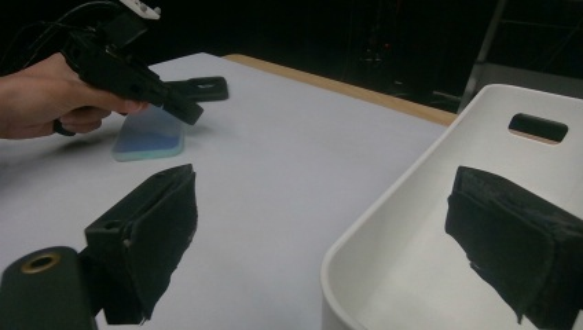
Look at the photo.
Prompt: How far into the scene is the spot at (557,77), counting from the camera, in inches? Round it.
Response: ~51 inches

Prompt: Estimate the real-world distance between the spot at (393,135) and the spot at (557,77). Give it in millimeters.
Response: ~1404 millimeters

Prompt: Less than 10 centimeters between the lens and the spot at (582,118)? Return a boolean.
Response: False

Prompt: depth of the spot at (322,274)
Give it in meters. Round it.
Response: ~0.11 meters

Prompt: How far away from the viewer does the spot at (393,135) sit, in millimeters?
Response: ~381 millimeters

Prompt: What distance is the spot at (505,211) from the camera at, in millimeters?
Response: ~68 millimeters

